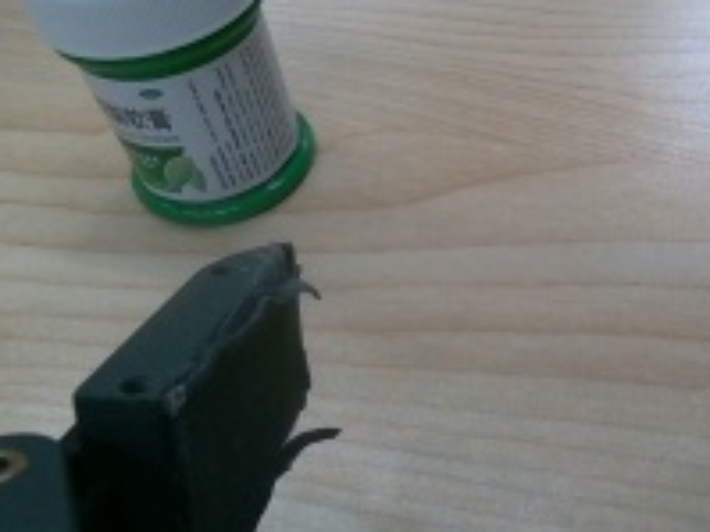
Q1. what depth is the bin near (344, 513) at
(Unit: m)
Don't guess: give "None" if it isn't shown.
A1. None

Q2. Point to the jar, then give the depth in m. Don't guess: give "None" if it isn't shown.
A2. (173, 48), 0.133 meters

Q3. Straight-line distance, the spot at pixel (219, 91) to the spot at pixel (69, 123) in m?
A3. 0.069

